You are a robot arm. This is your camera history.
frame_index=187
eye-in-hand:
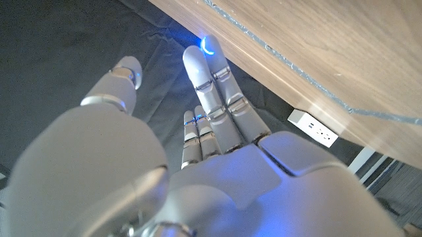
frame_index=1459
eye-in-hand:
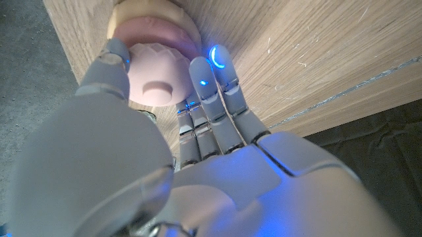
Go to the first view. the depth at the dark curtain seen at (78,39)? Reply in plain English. Measured from the camera, the dark curtain seen at (78,39) is 0.486 m away.
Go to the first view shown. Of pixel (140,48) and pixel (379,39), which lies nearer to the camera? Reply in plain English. Of pixel (140,48) and pixel (379,39), the shallower in depth is pixel (379,39).
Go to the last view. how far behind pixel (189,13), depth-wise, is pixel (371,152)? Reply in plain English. The range offset of pixel (371,152) beyond pixel (189,13) is 0.300 m.
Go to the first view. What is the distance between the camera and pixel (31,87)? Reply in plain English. The estimated depth of pixel (31,87) from the camera is 0.508 m.
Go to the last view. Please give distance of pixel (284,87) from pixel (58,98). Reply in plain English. Going straight from pixel (284,87) to pixel (58,98) covers 1.060 m.
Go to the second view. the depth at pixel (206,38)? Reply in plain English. Pixel (206,38) lies at roughly 0.164 m from the camera.
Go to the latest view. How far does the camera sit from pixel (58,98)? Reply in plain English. The distance between the lens and pixel (58,98) is 0.778 m.
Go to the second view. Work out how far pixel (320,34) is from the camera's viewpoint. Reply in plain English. The distance from the camera to pixel (320,34) comes out to 0.174 m.
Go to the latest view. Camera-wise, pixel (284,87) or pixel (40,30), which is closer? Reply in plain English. Between pixel (40,30) and pixel (284,87), the nearer to the camera turns out to be pixel (284,87).
